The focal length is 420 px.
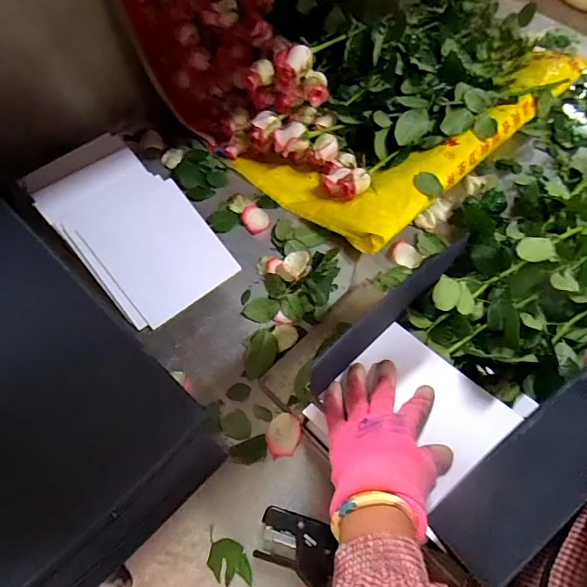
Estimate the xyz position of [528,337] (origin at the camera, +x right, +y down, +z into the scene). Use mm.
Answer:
(271, 50, 470)

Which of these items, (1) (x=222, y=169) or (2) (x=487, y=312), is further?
(1) (x=222, y=169)

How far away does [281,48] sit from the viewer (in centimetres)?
63.3

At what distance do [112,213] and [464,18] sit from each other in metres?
0.856

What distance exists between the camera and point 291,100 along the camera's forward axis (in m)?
0.680

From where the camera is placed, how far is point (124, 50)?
0.726 m

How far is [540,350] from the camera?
468 mm

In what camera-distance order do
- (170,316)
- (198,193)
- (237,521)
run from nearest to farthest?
(237,521)
(170,316)
(198,193)

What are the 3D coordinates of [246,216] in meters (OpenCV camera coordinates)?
(-0.076, -0.124, 0.679)

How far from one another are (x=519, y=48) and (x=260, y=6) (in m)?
0.626

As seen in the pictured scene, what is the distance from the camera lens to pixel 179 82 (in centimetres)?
77.9

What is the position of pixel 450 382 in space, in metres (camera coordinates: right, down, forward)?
(0.171, 0.097, 0.445)

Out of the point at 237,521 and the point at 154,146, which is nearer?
the point at 237,521

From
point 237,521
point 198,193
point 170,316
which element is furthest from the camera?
point 198,193

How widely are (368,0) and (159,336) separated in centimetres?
70.1

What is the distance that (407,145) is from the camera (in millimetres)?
686

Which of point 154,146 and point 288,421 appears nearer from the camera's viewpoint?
point 288,421

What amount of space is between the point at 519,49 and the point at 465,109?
369 mm

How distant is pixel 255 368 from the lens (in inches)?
22.00

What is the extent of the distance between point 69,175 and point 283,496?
552mm

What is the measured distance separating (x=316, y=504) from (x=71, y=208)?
521 mm

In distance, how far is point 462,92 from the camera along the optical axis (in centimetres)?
71.8

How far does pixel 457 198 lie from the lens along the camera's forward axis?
2.288 ft
